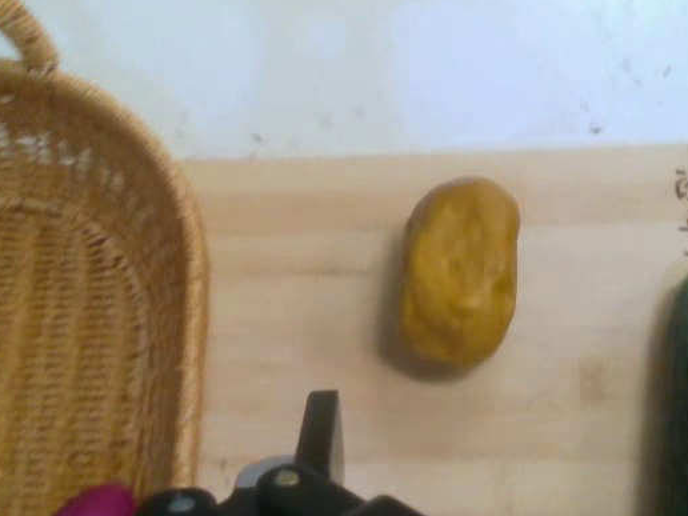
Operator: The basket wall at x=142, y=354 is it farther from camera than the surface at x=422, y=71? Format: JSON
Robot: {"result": false}
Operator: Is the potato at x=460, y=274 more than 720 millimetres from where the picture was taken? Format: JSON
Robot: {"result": false}
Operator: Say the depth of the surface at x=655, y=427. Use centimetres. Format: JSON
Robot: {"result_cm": 39.9}
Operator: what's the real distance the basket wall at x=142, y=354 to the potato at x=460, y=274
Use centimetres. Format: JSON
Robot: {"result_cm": 16.9}
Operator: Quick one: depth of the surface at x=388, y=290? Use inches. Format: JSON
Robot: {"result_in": 17.0}
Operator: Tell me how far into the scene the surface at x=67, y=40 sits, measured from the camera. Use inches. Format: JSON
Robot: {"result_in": 19.8}
